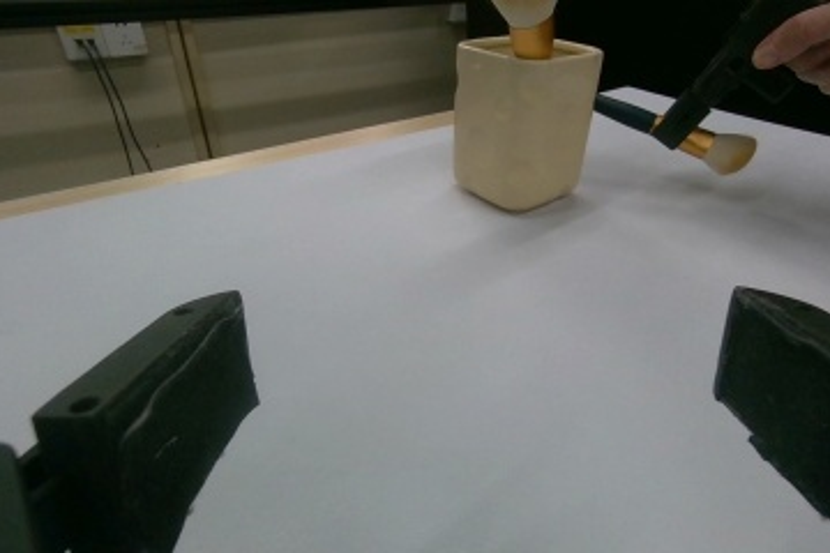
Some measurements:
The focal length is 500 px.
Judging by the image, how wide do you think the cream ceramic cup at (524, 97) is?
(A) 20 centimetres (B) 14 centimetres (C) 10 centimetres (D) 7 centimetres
C
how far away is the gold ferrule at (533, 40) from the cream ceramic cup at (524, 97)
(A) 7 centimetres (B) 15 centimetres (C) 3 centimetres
C
